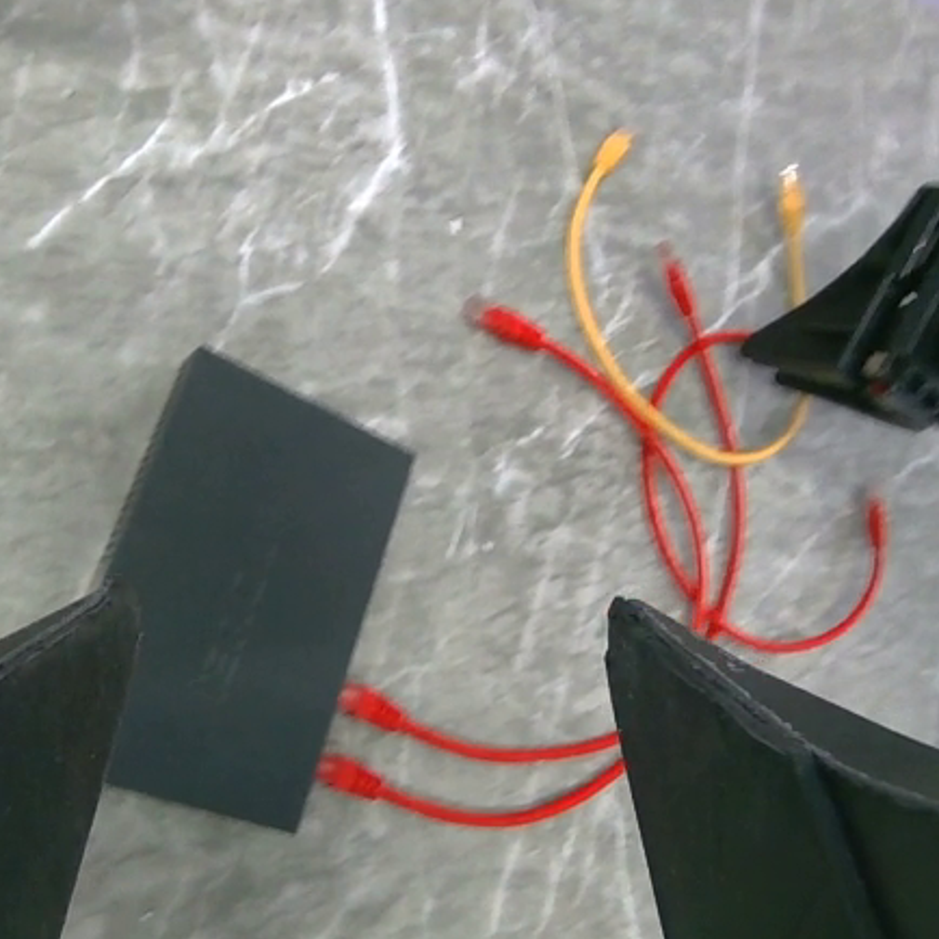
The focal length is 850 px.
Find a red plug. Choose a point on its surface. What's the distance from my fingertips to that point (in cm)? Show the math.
Where the fingertips would meet: pixel (370, 612), depth ≈ 14.9 cm
Red plug: pixel (505, 323), depth ≈ 41.0 cm
Ahead = object depth - fingertip depth = 41.0 - 14.9 = 26.1 cm
Right of the fingertips ≈ 5.5 cm
Down from the fingertips ≈ -10.9 cm
Distance = √(ahead² + right² + down²) = √(26.1² + 5.5² + (-10.9)²) = 28.8 cm
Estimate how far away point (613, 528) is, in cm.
43.9
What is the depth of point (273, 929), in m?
0.327
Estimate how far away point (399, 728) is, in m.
0.353
